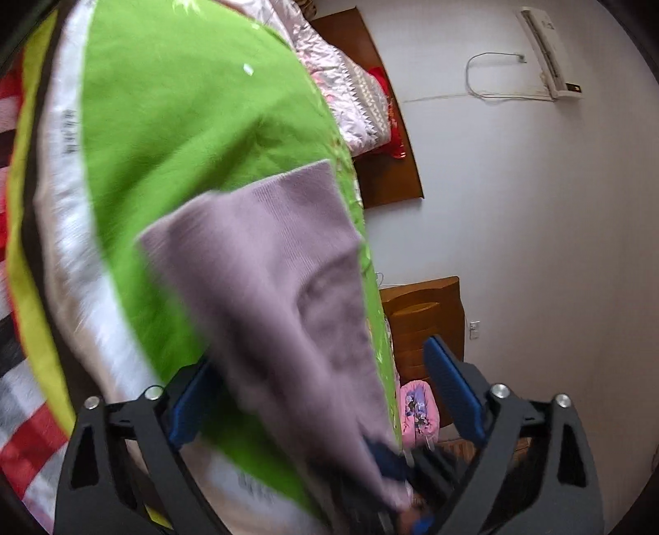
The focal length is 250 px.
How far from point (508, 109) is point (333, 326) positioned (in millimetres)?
1919

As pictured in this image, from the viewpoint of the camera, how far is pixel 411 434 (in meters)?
1.435

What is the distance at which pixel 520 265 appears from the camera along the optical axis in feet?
5.022

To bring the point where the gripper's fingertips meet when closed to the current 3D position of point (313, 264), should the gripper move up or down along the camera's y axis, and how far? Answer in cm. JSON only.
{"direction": "up", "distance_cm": 3.8}

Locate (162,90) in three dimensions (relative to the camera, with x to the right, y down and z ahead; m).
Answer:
(-0.083, -0.092, 0.083)

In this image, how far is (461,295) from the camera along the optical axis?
5.666 ft

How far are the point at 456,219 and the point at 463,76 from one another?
101.5cm

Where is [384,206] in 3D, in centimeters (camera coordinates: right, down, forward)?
(36.8, -42.7, 160.1)

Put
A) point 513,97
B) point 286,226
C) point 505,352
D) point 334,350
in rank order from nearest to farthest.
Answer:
point 286,226
point 334,350
point 513,97
point 505,352

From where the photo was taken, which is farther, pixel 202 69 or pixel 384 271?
pixel 384 271

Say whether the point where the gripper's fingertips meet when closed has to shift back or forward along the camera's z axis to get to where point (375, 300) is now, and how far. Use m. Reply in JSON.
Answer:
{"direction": "forward", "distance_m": 0.417}

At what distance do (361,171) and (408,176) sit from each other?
0.301 m

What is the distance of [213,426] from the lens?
0.305 ft

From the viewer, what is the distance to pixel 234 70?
12.5 cm

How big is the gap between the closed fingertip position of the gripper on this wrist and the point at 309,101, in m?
0.235

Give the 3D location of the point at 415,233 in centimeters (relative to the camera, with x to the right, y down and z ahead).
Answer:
(58.8, -25.3, 163.0)

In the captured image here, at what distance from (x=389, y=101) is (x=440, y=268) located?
1169 millimetres

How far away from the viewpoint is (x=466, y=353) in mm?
1921

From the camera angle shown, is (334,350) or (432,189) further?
(432,189)

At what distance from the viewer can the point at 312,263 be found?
132 mm

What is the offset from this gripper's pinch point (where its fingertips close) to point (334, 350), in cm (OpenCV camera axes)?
(0.5, 1.9, 3.7)

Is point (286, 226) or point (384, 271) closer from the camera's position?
point (286, 226)

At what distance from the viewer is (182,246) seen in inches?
2.39

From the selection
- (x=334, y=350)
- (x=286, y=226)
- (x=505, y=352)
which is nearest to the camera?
(x=286, y=226)

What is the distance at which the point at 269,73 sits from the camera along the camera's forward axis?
16.2 centimetres

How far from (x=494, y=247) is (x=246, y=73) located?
188.0 centimetres

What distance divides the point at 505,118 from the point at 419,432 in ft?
7.347
